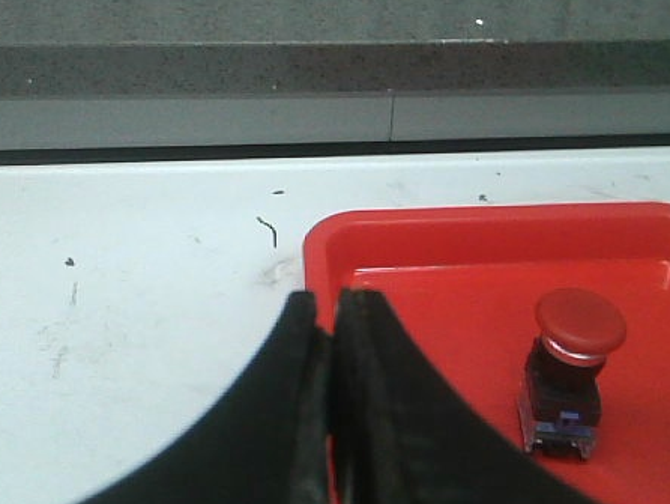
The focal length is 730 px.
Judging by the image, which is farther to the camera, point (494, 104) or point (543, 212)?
point (494, 104)

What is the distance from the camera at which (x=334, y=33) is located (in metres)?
0.51

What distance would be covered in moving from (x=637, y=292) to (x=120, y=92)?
0.37 m

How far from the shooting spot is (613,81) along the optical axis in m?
0.54

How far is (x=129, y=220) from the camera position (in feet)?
1.63

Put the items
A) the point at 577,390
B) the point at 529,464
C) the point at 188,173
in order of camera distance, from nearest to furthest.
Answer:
1. the point at 529,464
2. the point at 577,390
3. the point at 188,173

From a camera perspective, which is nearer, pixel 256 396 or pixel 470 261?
pixel 256 396

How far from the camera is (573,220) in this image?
460 millimetres

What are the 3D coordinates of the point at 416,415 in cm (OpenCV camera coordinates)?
(0.9, 1.8, 8.2)

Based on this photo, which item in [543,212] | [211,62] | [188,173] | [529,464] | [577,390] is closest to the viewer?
[529,464]

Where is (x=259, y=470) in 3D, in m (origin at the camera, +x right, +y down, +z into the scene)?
(-0.007, 0.020, 0.071)

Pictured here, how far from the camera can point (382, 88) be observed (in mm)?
527

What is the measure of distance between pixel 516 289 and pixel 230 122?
0.24 meters

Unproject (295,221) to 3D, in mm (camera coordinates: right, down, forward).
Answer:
(-27, -20, 500)

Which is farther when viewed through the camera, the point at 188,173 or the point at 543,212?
the point at 188,173

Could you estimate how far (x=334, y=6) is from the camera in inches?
21.57

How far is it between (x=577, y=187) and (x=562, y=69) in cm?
8.7

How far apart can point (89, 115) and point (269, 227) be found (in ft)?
0.53

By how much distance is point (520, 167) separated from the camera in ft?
1.84

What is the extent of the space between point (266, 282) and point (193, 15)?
0.704 feet

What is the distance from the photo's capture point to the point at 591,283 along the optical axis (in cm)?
45.5

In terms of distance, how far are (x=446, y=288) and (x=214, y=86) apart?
0.22 meters

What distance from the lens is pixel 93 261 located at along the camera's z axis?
46.5cm
